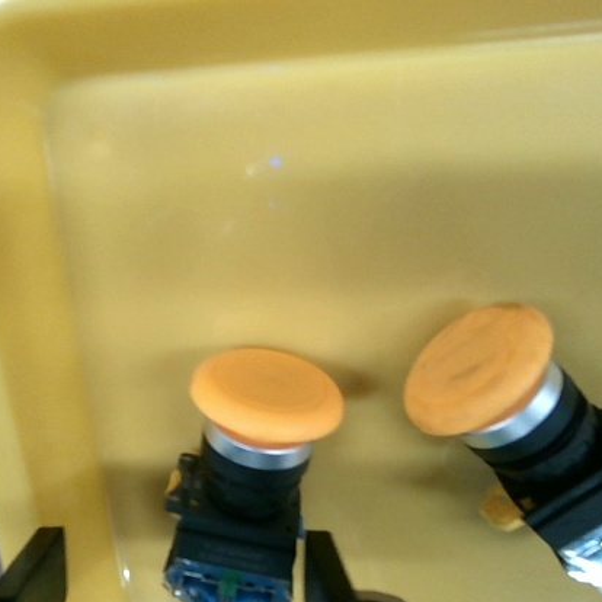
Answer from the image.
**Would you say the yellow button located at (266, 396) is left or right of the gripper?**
right

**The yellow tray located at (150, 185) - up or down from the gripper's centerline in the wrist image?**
up

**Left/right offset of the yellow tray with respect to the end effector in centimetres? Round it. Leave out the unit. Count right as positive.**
-1

